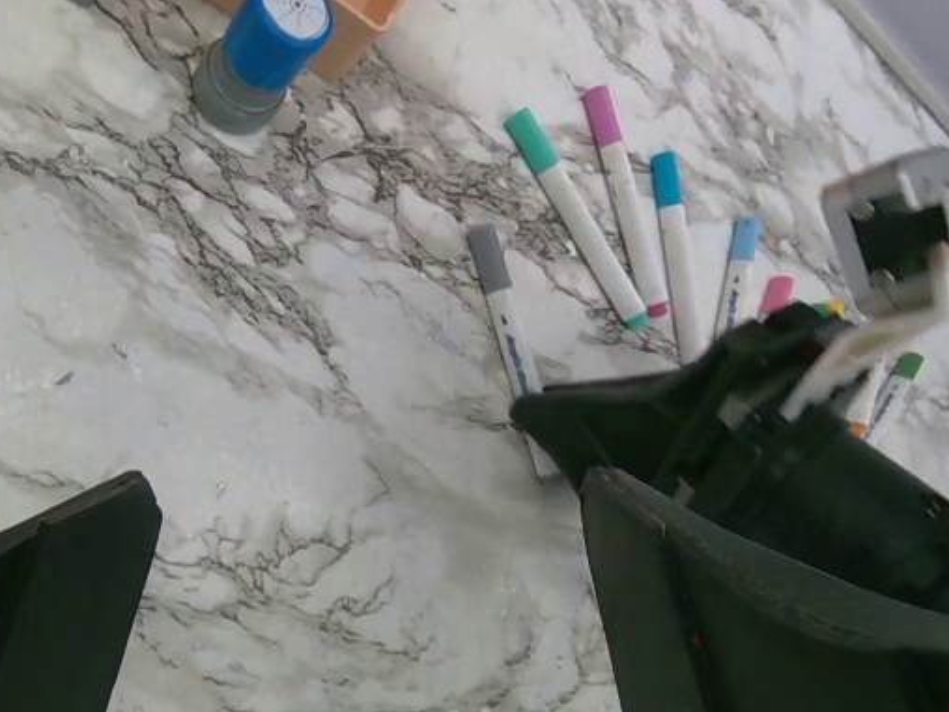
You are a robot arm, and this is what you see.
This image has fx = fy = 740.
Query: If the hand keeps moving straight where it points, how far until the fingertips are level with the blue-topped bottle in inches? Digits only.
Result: 5.9
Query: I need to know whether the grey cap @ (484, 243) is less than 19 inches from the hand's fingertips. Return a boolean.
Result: true
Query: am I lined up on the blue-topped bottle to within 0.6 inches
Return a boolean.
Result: false
